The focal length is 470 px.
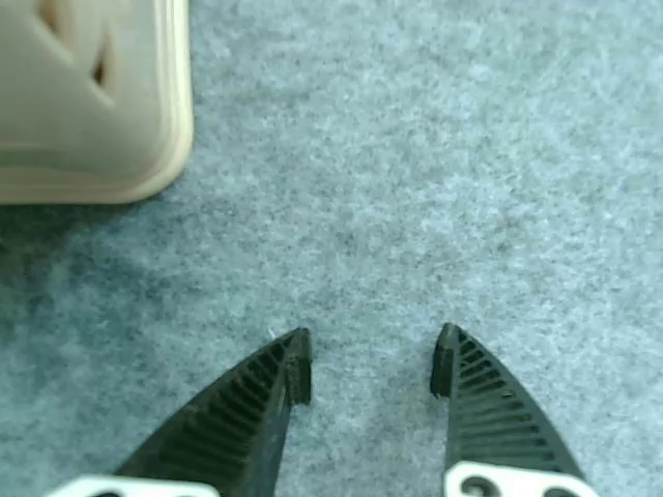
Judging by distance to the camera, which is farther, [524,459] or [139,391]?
[139,391]

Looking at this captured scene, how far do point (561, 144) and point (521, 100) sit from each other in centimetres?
1.7

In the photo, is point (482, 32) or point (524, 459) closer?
point (524, 459)

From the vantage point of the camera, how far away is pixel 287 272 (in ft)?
0.424

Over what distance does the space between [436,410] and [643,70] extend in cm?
12.0

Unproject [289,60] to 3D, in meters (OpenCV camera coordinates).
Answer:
(-0.016, -0.054, 0.135)

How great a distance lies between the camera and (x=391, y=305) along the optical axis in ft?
0.422

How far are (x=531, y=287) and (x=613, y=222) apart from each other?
0.031 meters

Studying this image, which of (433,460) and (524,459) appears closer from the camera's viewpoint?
(524,459)

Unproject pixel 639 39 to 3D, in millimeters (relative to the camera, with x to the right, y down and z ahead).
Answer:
(91, -65, 145)

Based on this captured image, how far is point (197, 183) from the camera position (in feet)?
0.424

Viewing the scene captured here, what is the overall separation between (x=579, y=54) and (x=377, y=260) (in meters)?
0.086

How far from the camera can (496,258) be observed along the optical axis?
5.18 inches

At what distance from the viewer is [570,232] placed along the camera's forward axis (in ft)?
0.438

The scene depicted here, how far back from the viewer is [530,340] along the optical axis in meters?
0.132

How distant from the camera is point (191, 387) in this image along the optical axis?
4.84 inches

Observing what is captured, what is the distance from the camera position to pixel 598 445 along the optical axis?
13.4 cm

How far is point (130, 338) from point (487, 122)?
0.115 m

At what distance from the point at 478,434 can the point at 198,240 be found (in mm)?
86

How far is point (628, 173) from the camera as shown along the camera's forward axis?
137mm

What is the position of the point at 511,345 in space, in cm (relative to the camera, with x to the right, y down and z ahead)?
(4.6, 2.7, 13.2)
